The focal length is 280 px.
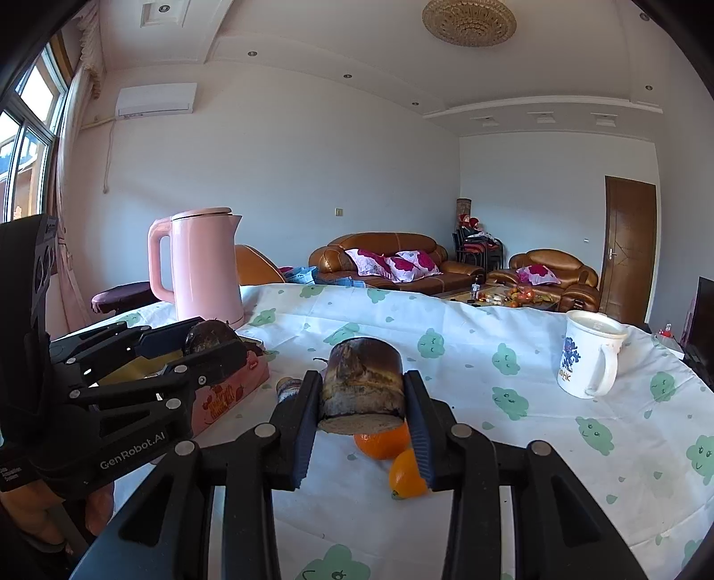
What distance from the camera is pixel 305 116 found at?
245.5cm

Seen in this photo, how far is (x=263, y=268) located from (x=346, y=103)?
2.650m

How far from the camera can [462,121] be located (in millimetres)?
3408

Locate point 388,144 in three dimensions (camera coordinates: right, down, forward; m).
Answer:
(0.387, -2.207, 3.230)

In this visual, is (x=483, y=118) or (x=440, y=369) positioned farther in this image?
(x=483, y=118)

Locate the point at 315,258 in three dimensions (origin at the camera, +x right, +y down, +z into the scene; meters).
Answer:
(-0.465, -0.513, 2.805)

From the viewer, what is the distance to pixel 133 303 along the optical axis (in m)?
1.485

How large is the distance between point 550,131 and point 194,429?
4957 mm

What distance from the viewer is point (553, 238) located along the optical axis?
325.2cm

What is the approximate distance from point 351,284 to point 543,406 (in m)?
1.557

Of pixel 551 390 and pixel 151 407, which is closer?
pixel 151 407

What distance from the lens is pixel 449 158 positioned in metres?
4.017

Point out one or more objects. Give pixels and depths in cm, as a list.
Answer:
- pink-sided tin box (228, 393): 25.8 cm
- kettle (203, 268): 42.4 cm

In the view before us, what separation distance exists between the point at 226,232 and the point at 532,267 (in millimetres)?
3598

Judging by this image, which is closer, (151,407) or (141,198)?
(151,407)

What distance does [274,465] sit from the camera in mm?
64

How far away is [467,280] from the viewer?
3.160 m

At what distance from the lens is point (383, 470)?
19.4 cm
